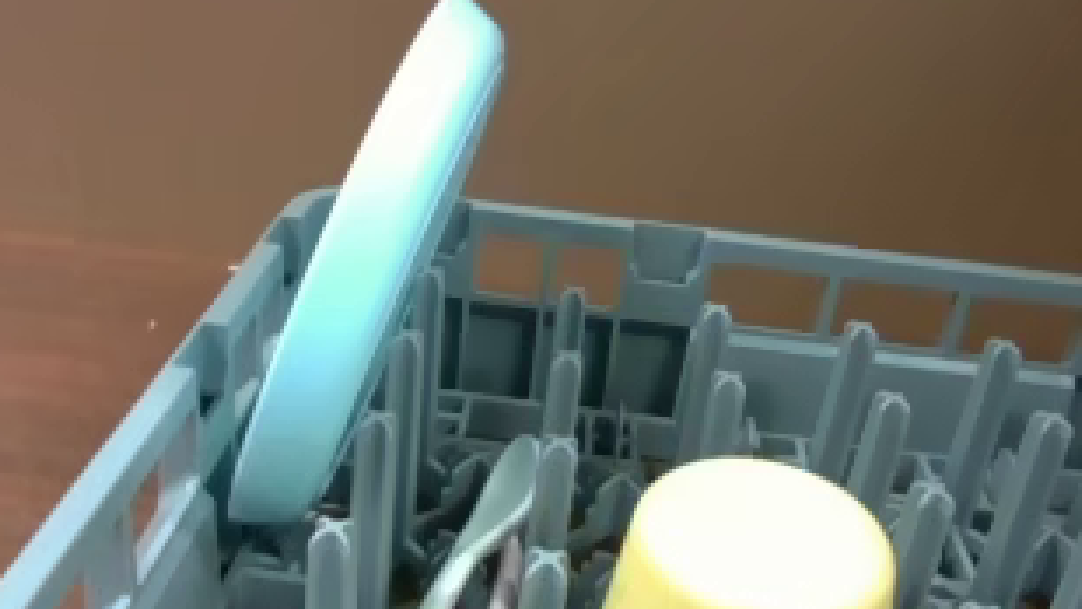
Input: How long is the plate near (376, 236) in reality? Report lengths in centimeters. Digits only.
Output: 15.1
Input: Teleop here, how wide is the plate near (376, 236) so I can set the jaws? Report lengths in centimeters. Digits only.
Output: 2.4
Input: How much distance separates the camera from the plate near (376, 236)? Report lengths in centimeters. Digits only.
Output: 28.2
